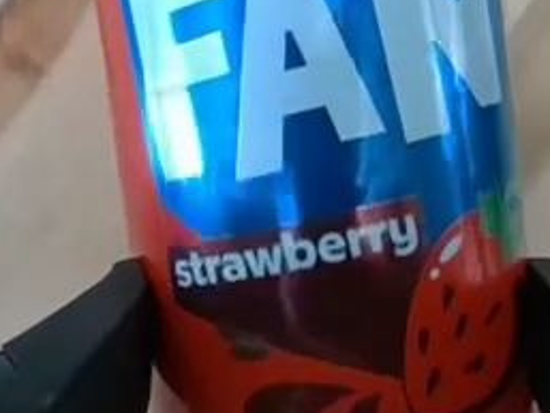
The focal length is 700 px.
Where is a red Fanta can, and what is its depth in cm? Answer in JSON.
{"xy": [300, 11], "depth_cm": 8.6}
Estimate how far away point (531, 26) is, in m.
0.16
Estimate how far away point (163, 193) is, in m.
0.10
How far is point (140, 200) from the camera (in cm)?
9.9
